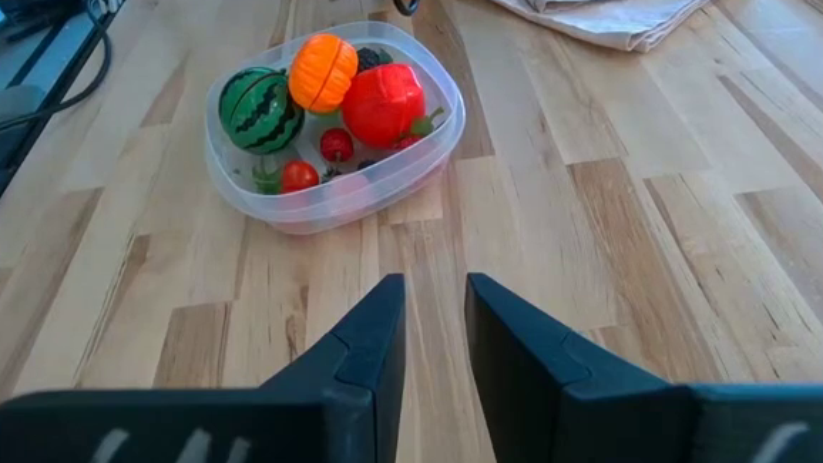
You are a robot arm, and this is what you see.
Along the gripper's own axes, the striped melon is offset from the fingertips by 10.0cm to the left, 1.5cm up and 20.9cm forward.
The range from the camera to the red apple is 29.2cm.
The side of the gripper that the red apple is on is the left.
